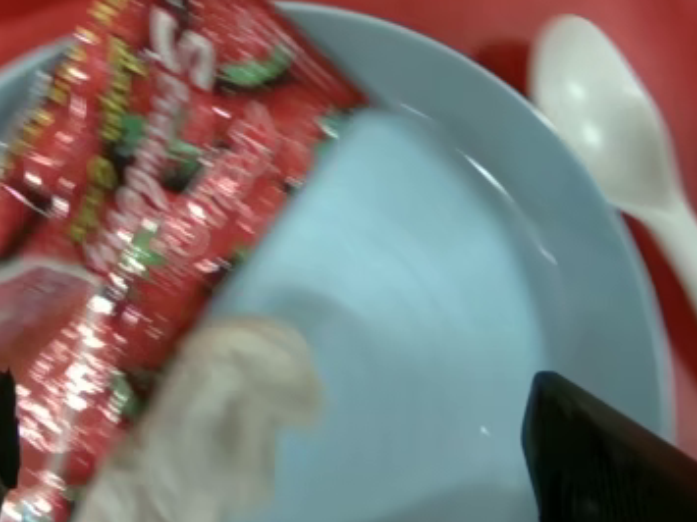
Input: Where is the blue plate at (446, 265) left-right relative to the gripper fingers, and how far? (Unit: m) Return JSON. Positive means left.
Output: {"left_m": -0.043}
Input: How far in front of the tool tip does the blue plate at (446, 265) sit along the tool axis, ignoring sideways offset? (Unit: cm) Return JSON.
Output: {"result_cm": 6.4}
